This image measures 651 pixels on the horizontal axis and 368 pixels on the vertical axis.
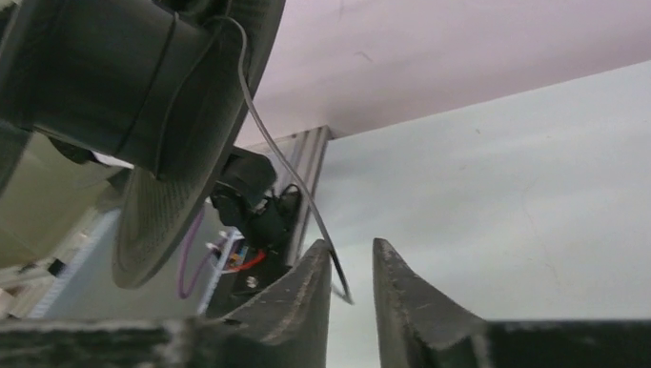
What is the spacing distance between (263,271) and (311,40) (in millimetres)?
415

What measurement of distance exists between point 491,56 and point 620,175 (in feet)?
1.07

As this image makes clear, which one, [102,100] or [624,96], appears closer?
[102,100]

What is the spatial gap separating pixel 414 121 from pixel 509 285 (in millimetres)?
391

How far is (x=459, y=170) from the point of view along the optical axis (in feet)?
1.93

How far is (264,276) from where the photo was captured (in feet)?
1.84

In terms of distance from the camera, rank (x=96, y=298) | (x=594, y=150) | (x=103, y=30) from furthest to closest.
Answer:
(x=96, y=298) > (x=594, y=150) > (x=103, y=30)

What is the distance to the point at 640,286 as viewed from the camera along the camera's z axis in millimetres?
360

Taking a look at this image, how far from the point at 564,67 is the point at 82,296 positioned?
0.92 meters

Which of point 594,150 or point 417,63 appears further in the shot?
point 417,63

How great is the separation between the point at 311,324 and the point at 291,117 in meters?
0.80

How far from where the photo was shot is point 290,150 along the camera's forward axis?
0.83 m

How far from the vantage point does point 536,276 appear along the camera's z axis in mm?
411

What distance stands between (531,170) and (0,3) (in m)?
0.91

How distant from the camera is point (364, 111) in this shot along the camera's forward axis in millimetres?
811

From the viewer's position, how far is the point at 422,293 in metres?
0.09

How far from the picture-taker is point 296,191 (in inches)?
27.64

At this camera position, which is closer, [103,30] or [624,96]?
[103,30]

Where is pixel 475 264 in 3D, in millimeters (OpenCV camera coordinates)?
(170, 92, 452)

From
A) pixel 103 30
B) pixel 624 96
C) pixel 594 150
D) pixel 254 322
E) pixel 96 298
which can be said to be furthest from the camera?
pixel 96 298

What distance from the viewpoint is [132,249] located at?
0.21 m

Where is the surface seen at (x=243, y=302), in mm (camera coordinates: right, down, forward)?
(-107, 156, 543)

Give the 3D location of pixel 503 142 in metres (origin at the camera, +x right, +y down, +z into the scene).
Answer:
(0.267, -0.062, 0.596)
